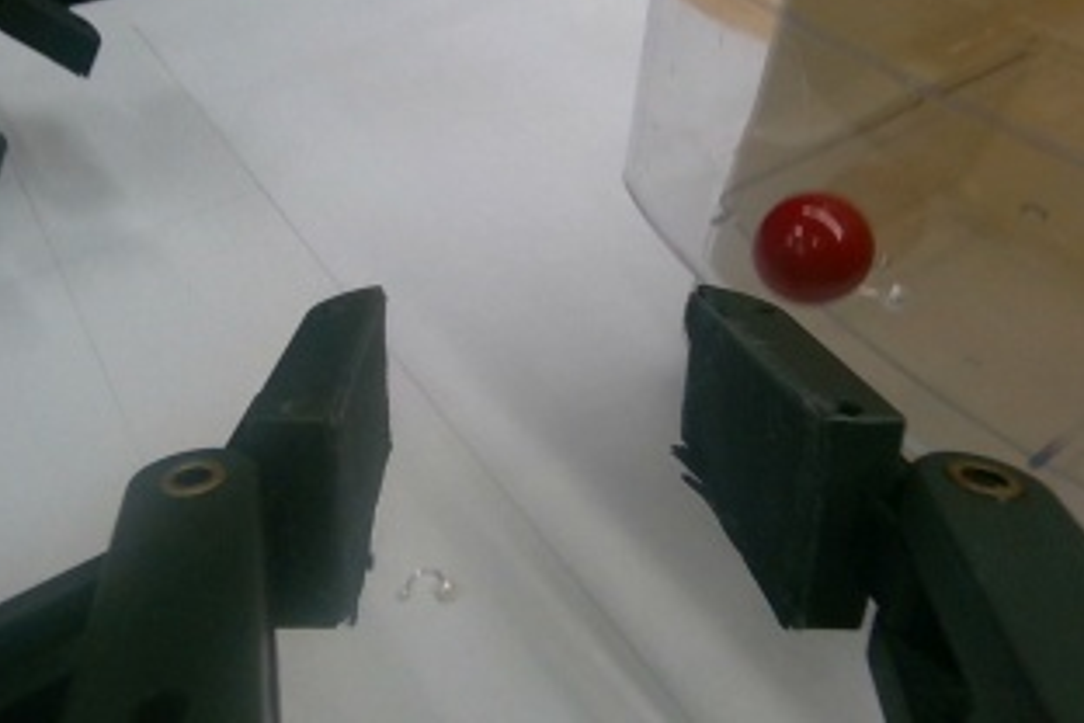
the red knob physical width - 1.6 cm
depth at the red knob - 11.1 cm
